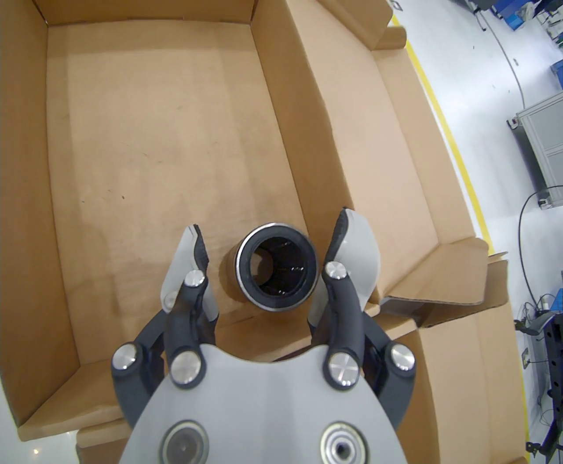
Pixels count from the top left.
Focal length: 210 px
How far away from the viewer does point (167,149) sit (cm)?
I'd estimate 18.2 cm.
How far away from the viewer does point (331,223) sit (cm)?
I'd estimate 17.2 cm.
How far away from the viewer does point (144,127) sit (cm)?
I'd estimate 17.9 cm.
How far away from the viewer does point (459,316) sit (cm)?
I'd estimate 13.5 cm.
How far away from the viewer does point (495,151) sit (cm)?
I'd estimate 147.6 cm.
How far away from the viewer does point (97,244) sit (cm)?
I'd estimate 15.6 cm.
